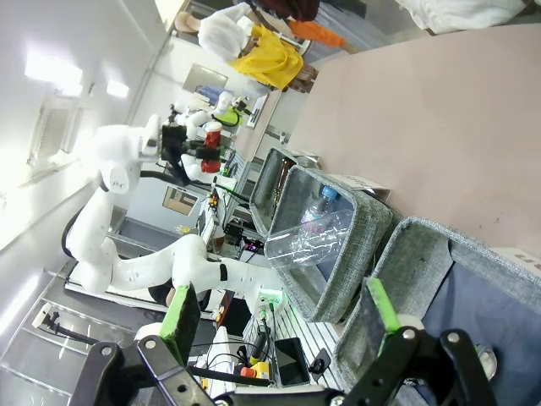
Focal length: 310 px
### Tell which is farther away: the red can seen at (212, 136) or the basket seen at (423, 255).
The red can

### How much extra distance from the camera does the spot at (191, 29) have compared with the spot at (318, 89)?
1.22 m

### How far from the camera would you say the spot at (19, 298) is?
2.54 m

